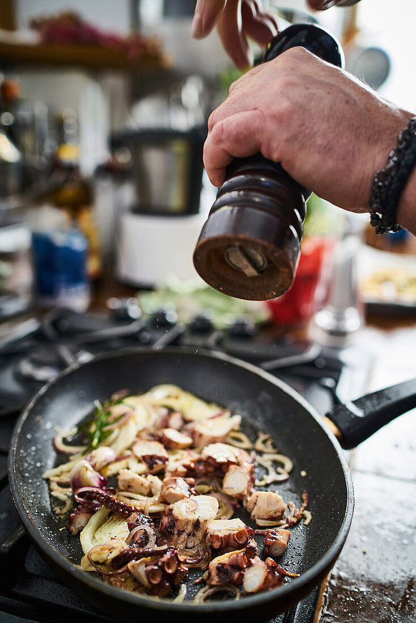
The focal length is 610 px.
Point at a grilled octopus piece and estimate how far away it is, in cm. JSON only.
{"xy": [107, 502], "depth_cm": 47.2}
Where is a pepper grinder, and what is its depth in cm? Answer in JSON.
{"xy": [260, 205], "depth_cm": 37.5}
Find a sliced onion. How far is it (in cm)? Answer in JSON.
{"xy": [216, 589], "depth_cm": 42.8}
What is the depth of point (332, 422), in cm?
53.5
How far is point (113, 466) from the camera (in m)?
0.550
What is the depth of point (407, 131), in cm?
39.3
